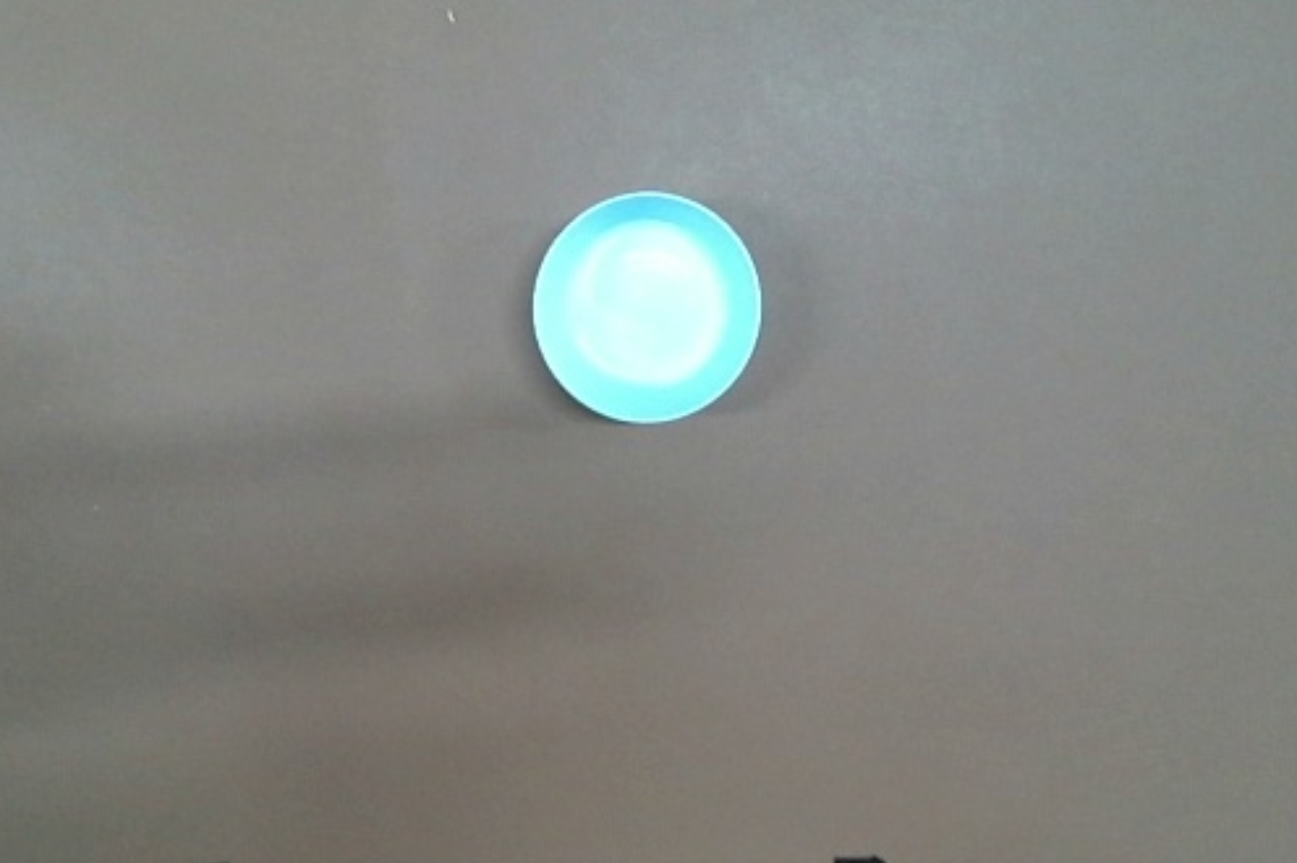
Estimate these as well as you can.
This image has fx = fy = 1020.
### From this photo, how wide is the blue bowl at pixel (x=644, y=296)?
0.121 meters

